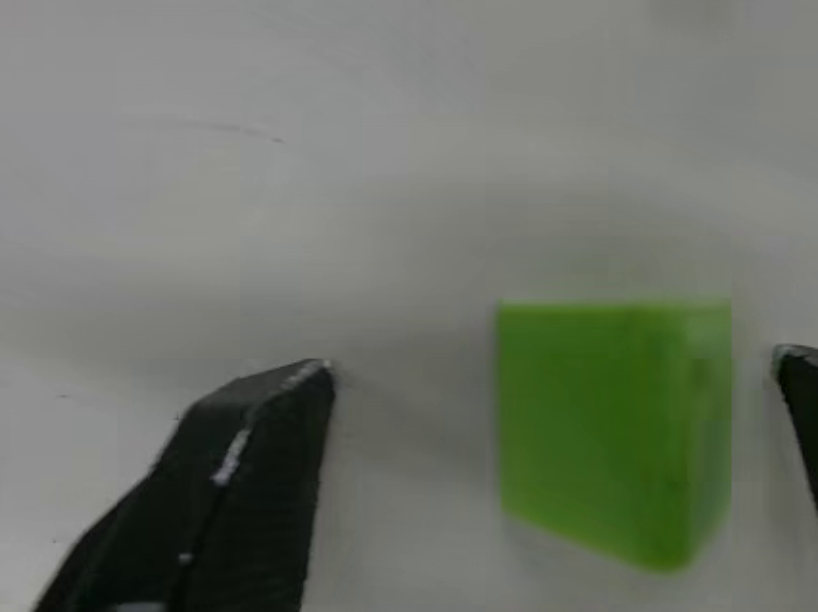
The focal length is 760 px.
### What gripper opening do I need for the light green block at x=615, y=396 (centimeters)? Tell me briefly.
Just about 2.9 centimetres.

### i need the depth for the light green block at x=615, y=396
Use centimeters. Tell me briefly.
Looks like 8.5 centimetres.

